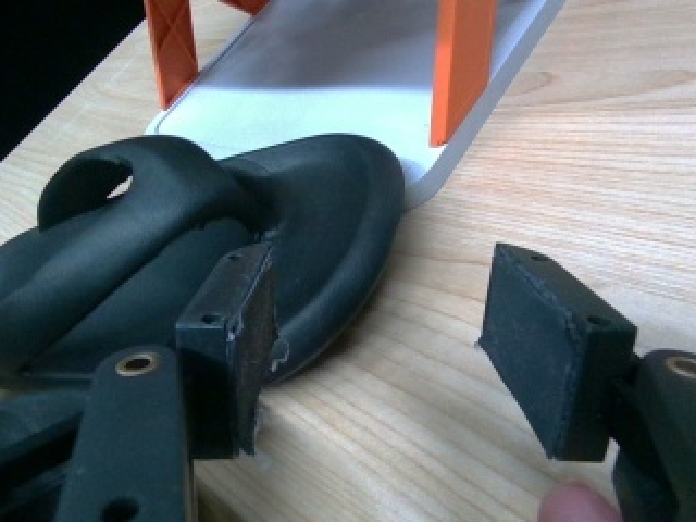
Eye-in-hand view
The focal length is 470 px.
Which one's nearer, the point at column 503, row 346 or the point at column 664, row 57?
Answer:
the point at column 503, row 346
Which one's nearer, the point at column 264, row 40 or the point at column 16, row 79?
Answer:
the point at column 264, row 40
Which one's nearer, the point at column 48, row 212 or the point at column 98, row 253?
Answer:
the point at column 98, row 253
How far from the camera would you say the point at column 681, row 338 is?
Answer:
12.8 cm
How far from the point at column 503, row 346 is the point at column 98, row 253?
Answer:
13.8 cm
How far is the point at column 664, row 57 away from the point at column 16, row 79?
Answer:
61.0 cm
